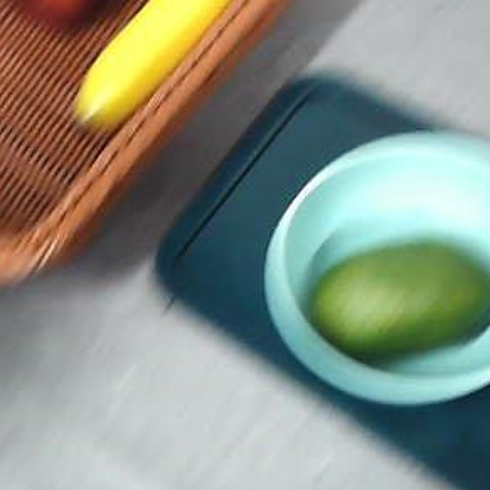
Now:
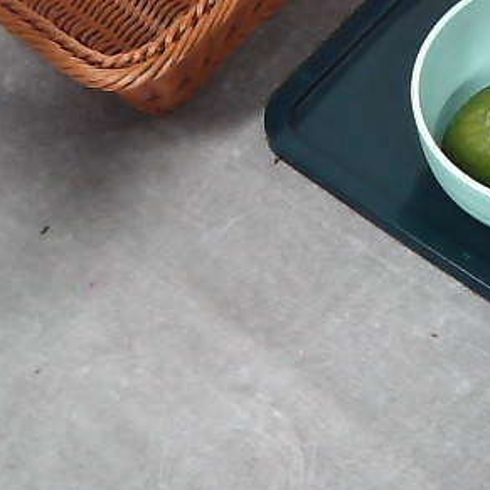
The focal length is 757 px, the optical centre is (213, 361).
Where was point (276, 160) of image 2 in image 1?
[169, 306]
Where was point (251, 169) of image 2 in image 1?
[147, 315]
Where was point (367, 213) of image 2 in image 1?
[254, 357]
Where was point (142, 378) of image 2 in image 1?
out of view
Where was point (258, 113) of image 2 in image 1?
[149, 258]
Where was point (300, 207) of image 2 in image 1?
[193, 353]
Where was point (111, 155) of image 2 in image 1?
[14, 309]
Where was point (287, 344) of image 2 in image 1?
out of view
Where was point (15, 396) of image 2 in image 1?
out of view
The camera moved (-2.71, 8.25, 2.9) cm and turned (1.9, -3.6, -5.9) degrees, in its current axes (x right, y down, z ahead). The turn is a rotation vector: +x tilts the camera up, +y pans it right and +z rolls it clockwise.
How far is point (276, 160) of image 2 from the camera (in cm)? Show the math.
Match in image 1: (169, 306)
Lens distortion: small
With the camera's turn undone = (169, 306) rotated by (-1.9, 3.6, 5.9) degrees = (221, 329)
Disparity in y = 329 - 160 = 169 px
Pixels from centre = 329 - 361 = -32 px
Depth = (focal length × move down - pixels from centre × move ahead) / disparity = (757 × 8.25 - (-32) × 2.9) / 169 = (6245.25 - (-92.8)) / 169 = 6338.05 / 169 = 37.5 cm
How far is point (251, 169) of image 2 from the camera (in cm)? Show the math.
Match in image 1: (147, 315)
Lens distortion: small
With the camera's turn undone = (147, 315) rotated by (-1.9, 3.6, 5.9) degrees = (198, 336)
Disparity in y = 336 - 169 = 167 px
Pixels from centre = 336 - 361 = -25 px
Depth = (focal length × move down - pixels from centre × move ahead) / disparity = (757 × 8.25 - (-25) × 2.9) / 167 = (6245.25 - (-72.5)) / 167 = 6317.75 / 167 = 37.8 cm
